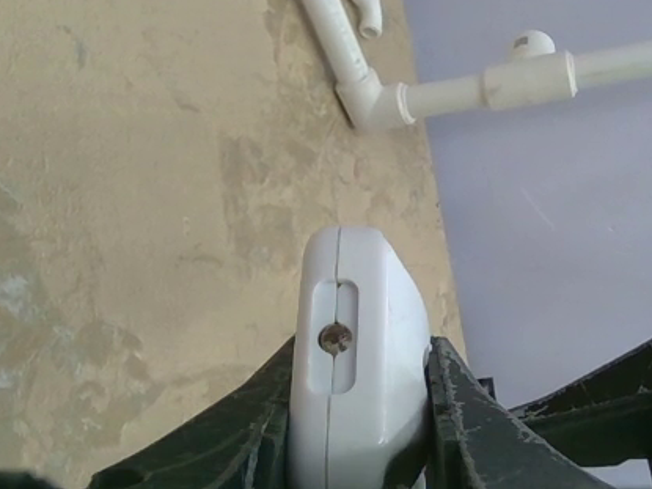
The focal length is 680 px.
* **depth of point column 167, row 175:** 33.9 centimetres
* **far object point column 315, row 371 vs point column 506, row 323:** point column 506, row 323
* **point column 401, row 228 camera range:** 61.1 centimetres
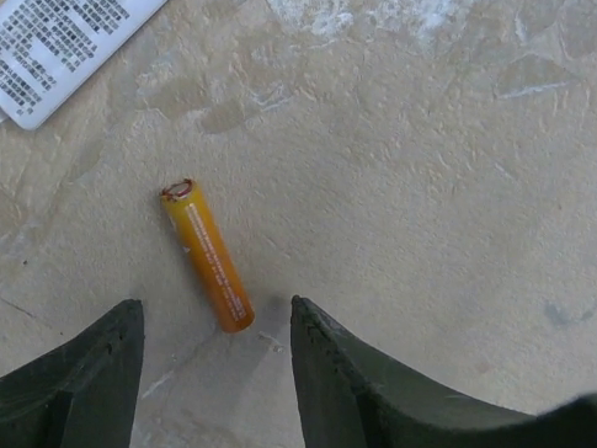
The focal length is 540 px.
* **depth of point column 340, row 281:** 16.0 centimetres
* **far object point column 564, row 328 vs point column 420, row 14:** point column 564, row 328
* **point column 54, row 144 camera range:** 12.7 centimetres
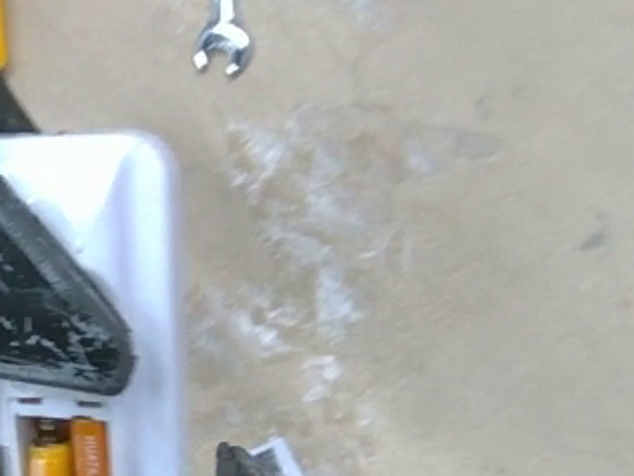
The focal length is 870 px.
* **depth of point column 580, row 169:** 39.8 centimetres
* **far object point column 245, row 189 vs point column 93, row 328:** point column 245, row 189
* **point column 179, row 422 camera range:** 18.6 centimetres
